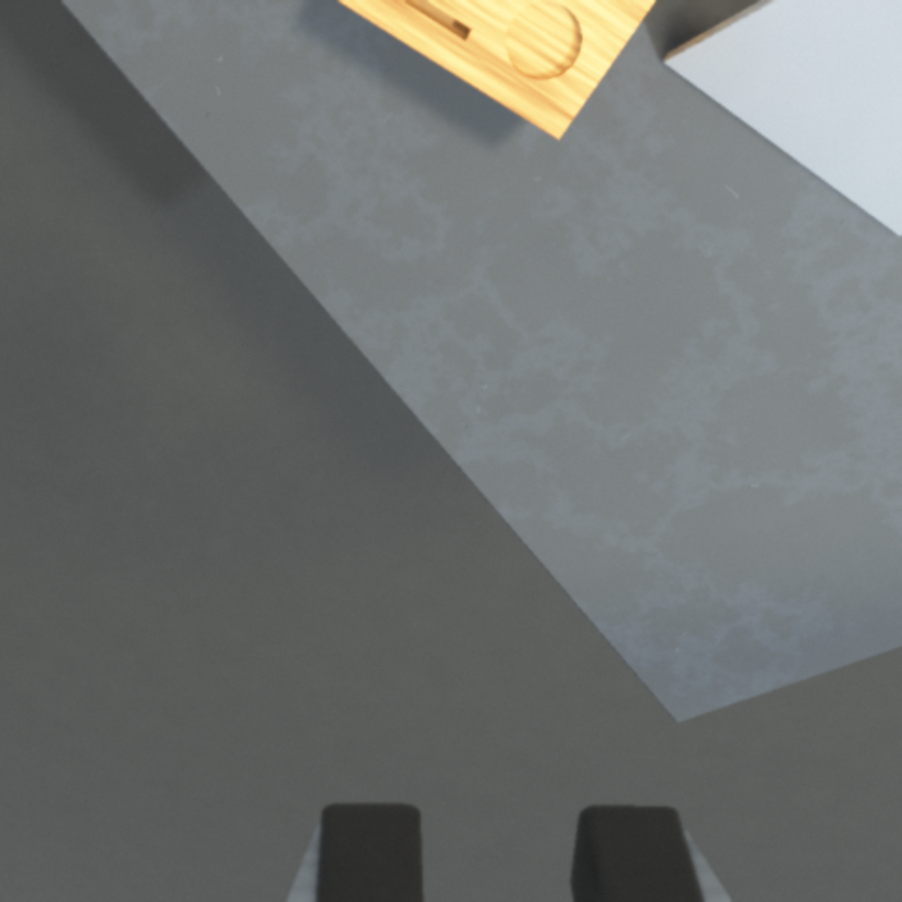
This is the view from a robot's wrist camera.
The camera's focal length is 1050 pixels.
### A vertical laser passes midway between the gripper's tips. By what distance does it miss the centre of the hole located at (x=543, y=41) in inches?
0.3 inches.

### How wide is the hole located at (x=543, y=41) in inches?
1.0 inches.

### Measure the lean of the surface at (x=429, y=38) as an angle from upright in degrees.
90°.

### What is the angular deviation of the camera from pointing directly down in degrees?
36°.

